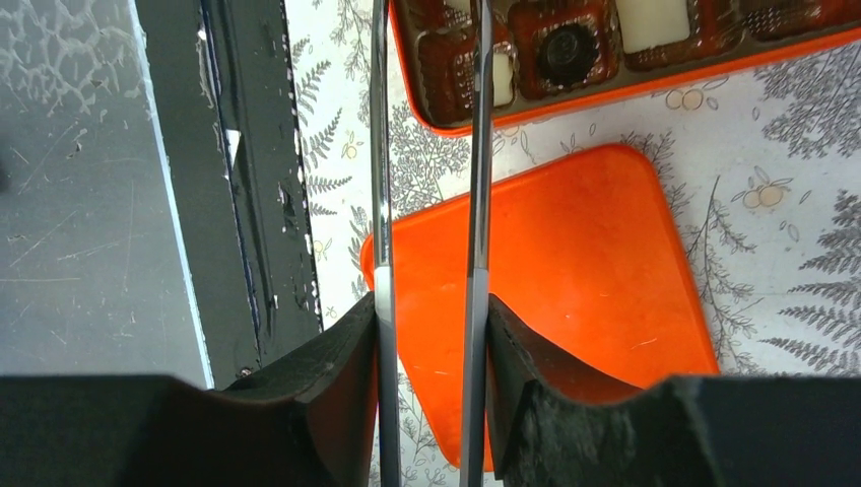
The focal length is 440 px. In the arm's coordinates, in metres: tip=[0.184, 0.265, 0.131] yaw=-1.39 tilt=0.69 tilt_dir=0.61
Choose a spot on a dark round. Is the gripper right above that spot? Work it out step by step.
Dark round: at (569, 46)
Where the gripper would land: (500, 230)
Error right in the image ≈ 0.034 m
Error up in the image ≈ 0.095 m
Image right, in the arm's axes = (cos(yaw), sin(yaw)) = (cos(-1.39), sin(-1.39)) = (0.180, -0.984)
Image up, in the arm's axes = (-sin(yaw), cos(yaw)) = (0.984, 0.180)
Move = error right × image right + error up × image up = 0.034 × (0.180, -0.984) + 0.095 × (0.984, 0.180) = (0.100, -0.016) m
New position = tip + move = (0.184, 0.265) + (0.100, -0.016) = (0.284, 0.249) m
Distance to move = √(0.100² + (-0.016)²) = 0.101 m
Lined up (within 0.02 m)? 0.101 ≥ 0.02, so no
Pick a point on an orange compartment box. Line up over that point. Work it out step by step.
Orange compartment box: at (745, 35)
Where the gripper would land: (500, 230)
Error right in the image ≈ 0.099 m
Error up in the image ≈ 0.090 m
Image right, in the arm's axes = (cos(yaw), sin(yaw)) = (cos(-1.39), sin(-1.39)) = (0.180, -0.984)
Image up, in the arm's axes = (-sin(yaw), cos(yaw)) = (0.984, 0.180)
Move = error right × image right + error up × image up = 0.099 × (0.180, -0.984) + 0.090 × (0.984, 0.180) = (0.106, -0.081) m
New position = tip + move = (0.184, 0.265) + (0.106, -0.081) = (0.290, 0.184) m
Distance to move = √(0.106² + (-0.081)²) = 0.133 m
Lined up to begin with (within 0.02 m)? 0.133 ≥ 0.02, so no
